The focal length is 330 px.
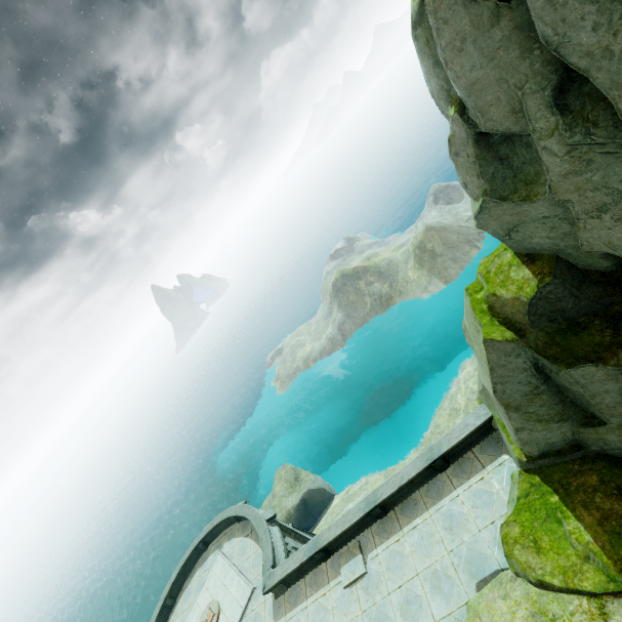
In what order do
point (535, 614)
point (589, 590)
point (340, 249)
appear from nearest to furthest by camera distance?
point (589, 590)
point (535, 614)
point (340, 249)

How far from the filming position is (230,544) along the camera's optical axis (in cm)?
2224

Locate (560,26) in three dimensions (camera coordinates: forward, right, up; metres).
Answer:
(4.18, 3.16, 3.61)

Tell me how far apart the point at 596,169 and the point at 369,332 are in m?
43.9

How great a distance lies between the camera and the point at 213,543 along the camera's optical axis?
2375cm

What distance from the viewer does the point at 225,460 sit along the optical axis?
60097mm

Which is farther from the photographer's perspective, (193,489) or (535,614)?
(193,489)

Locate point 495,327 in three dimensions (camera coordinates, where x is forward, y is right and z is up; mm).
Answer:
(9662, 5454, -488)

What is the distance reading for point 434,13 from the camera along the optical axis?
5202 mm

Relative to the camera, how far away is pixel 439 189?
49729mm

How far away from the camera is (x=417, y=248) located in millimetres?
44066

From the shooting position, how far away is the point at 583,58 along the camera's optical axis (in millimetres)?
4362

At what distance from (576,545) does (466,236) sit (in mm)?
38123

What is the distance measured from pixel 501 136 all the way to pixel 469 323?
6.09 meters

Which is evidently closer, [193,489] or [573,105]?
[573,105]

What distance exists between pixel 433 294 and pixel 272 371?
36.2 metres

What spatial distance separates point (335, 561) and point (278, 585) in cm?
343

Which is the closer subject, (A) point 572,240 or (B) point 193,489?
(A) point 572,240

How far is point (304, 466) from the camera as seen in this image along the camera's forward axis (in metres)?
42.4

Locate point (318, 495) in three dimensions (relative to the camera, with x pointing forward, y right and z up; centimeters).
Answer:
(3118, 72, -1763)

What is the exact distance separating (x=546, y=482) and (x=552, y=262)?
23.8ft

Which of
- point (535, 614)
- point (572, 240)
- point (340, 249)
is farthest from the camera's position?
point (340, 249)

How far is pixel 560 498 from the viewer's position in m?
10.0
